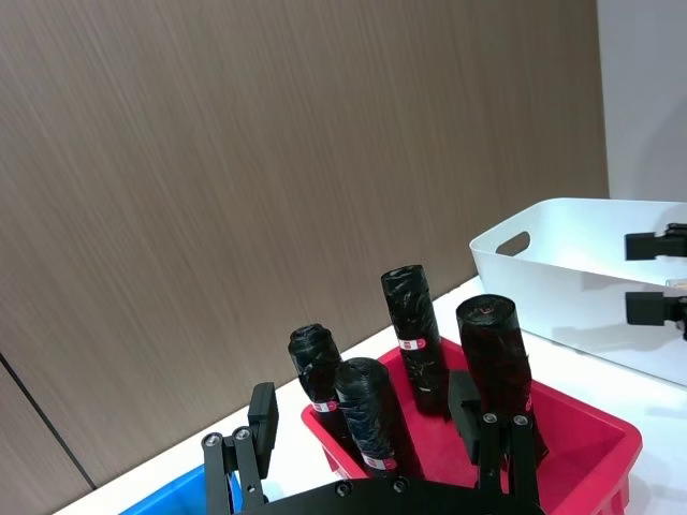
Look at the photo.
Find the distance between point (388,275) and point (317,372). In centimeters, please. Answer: 13.0 cm.
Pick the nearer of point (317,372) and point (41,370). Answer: Point (317,372).
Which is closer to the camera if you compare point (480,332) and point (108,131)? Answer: Point (480,332).
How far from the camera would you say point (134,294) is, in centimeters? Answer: 49.9 cm.
